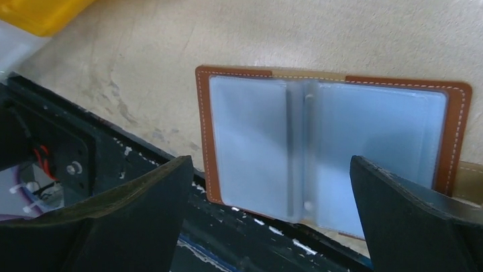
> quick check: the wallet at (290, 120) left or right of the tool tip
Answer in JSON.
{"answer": "right"}
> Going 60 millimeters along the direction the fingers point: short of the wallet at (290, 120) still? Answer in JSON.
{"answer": false}
